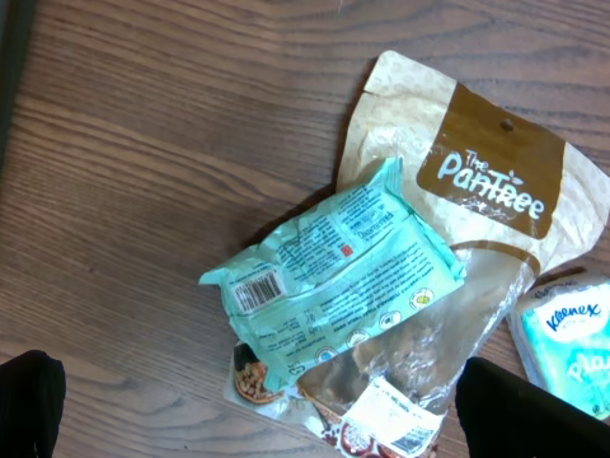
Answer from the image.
- In a Ken Burns effect going from the teal packet near (353, 265) to the small Kleenex pack near (575, 342), does the view drift left or right?
= right
- If a tag for the gripper must sit beside it facing the teal packet near (353, 265), should it go on the gripper's right or left side?
= right
- Which half of the photo would you search to find the brown PanTree pouch near (512, 195), right or left?
= right
